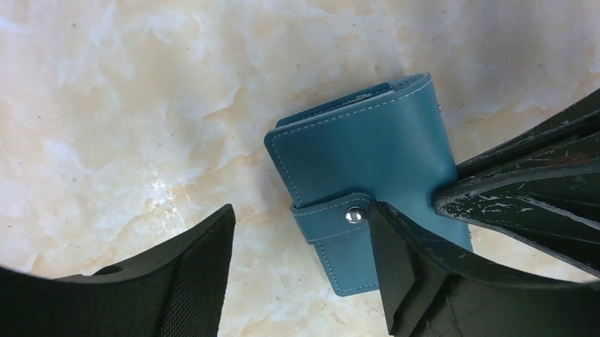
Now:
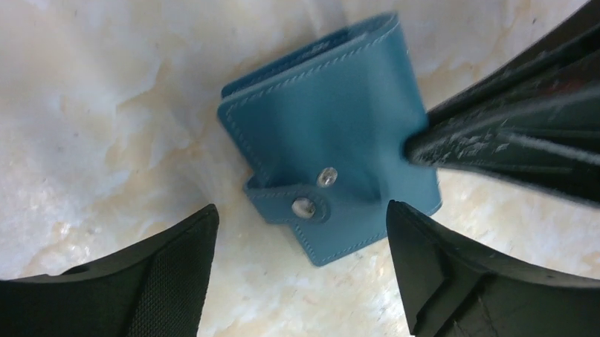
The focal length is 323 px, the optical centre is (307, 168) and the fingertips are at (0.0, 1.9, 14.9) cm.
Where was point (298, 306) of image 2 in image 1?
[326, 321]
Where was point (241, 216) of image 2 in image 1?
[285, 223]
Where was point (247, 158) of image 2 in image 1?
[284, 180]
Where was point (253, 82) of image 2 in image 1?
[301, 119]
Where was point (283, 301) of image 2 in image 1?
[312, 312]
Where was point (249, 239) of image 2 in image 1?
[288, 243]
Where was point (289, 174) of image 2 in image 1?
[321, 201]
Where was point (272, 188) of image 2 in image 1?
[307, 208]
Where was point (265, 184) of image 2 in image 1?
[300, 205]
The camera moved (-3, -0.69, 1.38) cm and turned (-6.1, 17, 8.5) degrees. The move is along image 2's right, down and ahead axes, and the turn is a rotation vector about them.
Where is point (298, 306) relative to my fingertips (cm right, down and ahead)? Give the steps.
In image 1: (326, 321)
Lens distortion: small
Corrected for the turn = (326, 321) rotated by (6.1, -17, -8.5) degrees = (250, 286)
Parallax in x = 250 − 298 = -48 px
Pixels from centre = 250 − 307 = -57 px
Depth = (focal length × move right − pixels from centre × move ahead) ÷ parallax = (323 × (-3) − (-57) × 1.38) ÷ (-48) = (-969 − (-78.66)) ÷ (-48) = -890.34 ÷ (-48) = 18.5 cm
Right of the camera = (x − centre x) × depth ÷ focal length = (298 − 307) × 18.5 ÷ 323 = -0.5 cm
Down from the camera = (y − centre y) × depth ÷ focal length = (306 − 168) × 18.5 ÷ 323 = 7.9 cm
Offset = (right, down, depth) − fingertips = (-0.5, 7.9, 18.5) − (0.0, 1.9, 14.9) = (-0.5, 6.0, 3.6) cm
Is that point where the fingertips would close? no
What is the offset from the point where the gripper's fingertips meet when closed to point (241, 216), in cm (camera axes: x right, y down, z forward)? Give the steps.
In image 1: (285, 223)
Lens distortion: small
Corrected for the turn = (285, 223) rotated by (6.1, -17, -8.5) degrees = (191, 201)
Parallax in x = 191 − 241 = -50 px
Pixels from centre = 191 − 307 = -116 px
Depth = (focal length × move right − pixels from centre × move ahead) ÷ parallax = (323 × (-3) − (-116) × 1.38) ÷ (-50) = (-969 − (-160.08)) ÷ (-50) = -808.92 ÷ (-50) = 16.2 cm
Right of the camera = (x − centre x) × depth ÷ focal length = (241 − 307) × 16.2 ÷ 323 = -3.3 cm
Down from the camera = (y − centre y) × depth ÷ focal length = (216 − 168) × 16.2 ÷ 323 = 2.4 cm
Offset = (right, down, depth) − fingertips = (-3.3, 2.4, 16.2) − (0.0, 1.9, 14.9) = (-3.3, 0.5, 1.3) cm
Is that point where the fingertips would close? maybe
